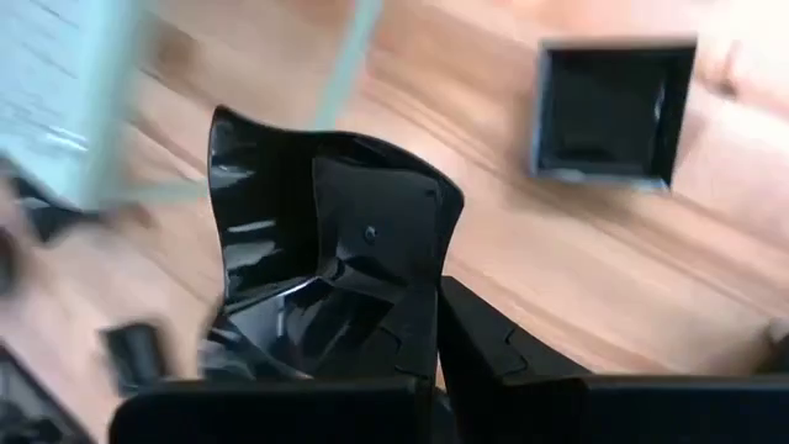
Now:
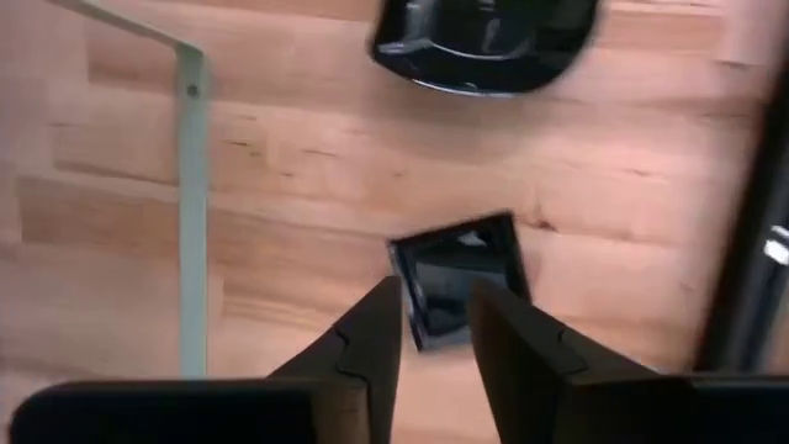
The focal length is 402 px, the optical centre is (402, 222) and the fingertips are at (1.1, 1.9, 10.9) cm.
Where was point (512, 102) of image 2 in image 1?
out of view
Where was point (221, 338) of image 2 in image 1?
[349, 112]
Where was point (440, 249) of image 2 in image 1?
[596, 77]
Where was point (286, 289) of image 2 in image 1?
[423, 84]
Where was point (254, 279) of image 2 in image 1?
[399, 67]
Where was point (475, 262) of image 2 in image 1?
[628, 100]
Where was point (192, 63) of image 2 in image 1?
out of view
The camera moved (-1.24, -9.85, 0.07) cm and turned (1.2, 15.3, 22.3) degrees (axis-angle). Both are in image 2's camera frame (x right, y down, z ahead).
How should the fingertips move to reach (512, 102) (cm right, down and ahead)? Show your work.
Match in image 1: out of view, so can't triangulate
Depth ≈ 19.5 cm
Right of the camera = (x − centre x) × depth ÷ focal length = (512 − 402) × 19.5 ÷ 402 = 5.3 cm
Down from the camera = (y − centre y) × depth ÷ focal length = (102 − 222) × 19.5 ÷ 402 = -5.8 cm
Offset = (right, down, depth) − fingertips = (5.3, -5.8, 19.5) − (1.1, 1.9, 10.9) = (4.2, -7.7, 8.6) cm
Between the fingers? no
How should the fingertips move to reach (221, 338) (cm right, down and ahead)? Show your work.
Match in image 1: (349, 112)
Lens distortion: small
With the camera's turn undone = (349, 112) rotated by (-1.2, -15.3, -22.3) degrees = (195, 164)
Parallax in y = 164 − 338 = -174 px
Pixels from centre = 164 − 222 = -58 px
Depth = (focal length × move down − pixels from centre × move ahead) ÷ parallax = (402 × (-9.85) − (-58) × 0.07) ÷ (-174) = (-3959.7 − (-4.06)) ÷ (-174) = -3955.64 ÷ (-174) = 22.7 cm
Right of the camera ≈ -10.4 cm
Down from the camera ≈ 6.7 cm
Offset = (right, down, depth) − fingertips = (-10.4, 6.7, 22.7) − (1.1, 1.9, 10.9) = (-11.5, 4.8, 11.8) cm
Between the fingers? no
